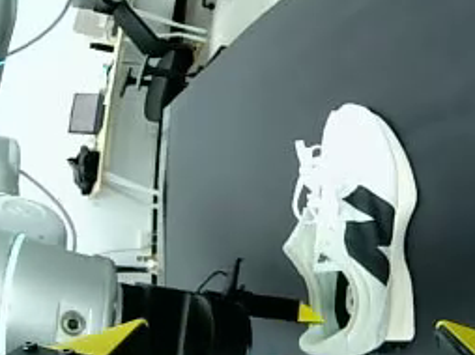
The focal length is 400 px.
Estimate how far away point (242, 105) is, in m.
0.789
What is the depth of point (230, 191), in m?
0.784
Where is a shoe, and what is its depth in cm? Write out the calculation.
Location: (354, 193)
Opposite edges: (294, 231), (405, 232)
Apparent span = sqrt((405 - 294)^2 + (232 - 231)^2) = 111 px
Physical span: about 12.1 cm
Depth = focal length * physical span / apparent span = 400 * 12.1 / 111 = 43.6 cm
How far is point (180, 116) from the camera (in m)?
1.097
